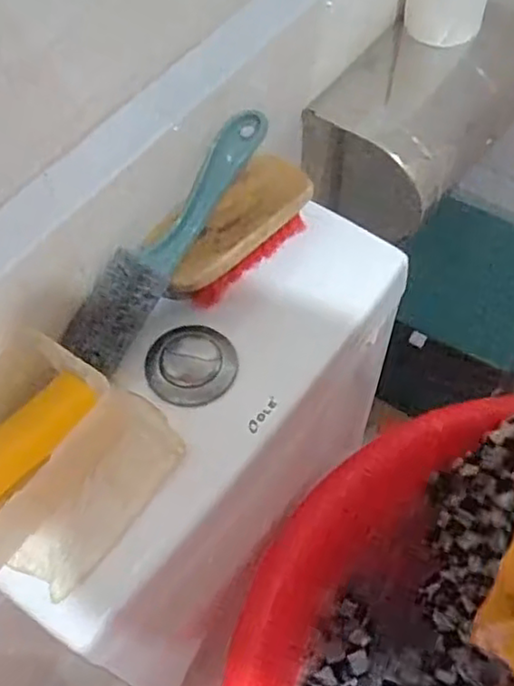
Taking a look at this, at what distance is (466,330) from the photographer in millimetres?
701

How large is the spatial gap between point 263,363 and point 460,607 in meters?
0.302

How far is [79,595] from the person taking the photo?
1.252ft

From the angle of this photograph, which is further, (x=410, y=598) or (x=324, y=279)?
(x=410, y=598)

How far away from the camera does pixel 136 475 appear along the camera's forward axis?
404mm

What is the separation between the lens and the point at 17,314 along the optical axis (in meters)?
0.393

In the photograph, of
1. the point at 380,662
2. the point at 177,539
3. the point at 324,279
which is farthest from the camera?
the point at 380,662

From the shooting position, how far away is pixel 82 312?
1.403ft

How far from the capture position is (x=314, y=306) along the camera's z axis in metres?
0.483

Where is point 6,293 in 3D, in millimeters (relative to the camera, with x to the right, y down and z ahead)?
(-141, -28, 382)

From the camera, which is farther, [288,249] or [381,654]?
[381,654]

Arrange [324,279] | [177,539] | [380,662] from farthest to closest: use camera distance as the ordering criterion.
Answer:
[380,662] → [324,279] → [177,539]

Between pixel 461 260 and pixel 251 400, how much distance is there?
32.9 centimetres

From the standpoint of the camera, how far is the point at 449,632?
1.894 feet

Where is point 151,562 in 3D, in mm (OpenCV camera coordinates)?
(-62, 129, 395)

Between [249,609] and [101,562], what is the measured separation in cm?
17.2

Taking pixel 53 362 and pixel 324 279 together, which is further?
pixel 324 279

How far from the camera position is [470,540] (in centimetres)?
57.8

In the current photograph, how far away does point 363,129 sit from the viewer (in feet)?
1.779

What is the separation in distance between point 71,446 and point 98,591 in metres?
0.085

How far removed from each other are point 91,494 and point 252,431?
0.340ft

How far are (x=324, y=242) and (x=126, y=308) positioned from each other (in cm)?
16.3

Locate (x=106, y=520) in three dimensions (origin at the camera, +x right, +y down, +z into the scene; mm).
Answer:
(-87, 103, 391)
